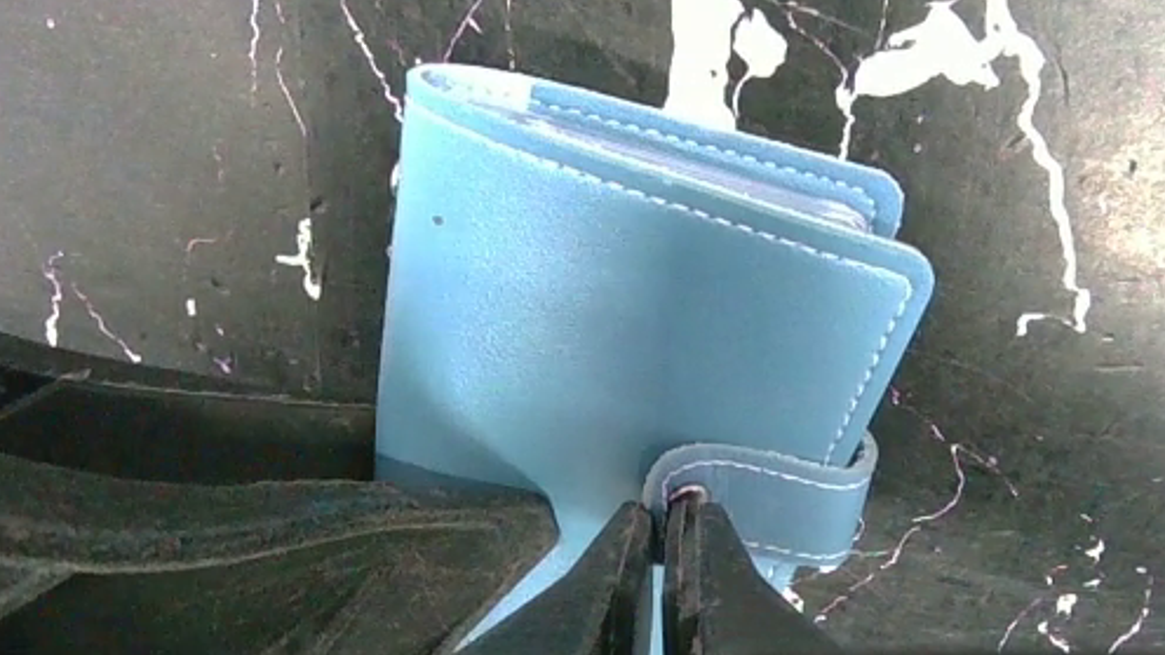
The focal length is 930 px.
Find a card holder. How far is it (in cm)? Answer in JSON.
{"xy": [644, 301], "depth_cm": 13.0}
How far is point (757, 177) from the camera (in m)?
0.131
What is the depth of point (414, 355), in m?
0.144
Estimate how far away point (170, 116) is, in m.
0.158
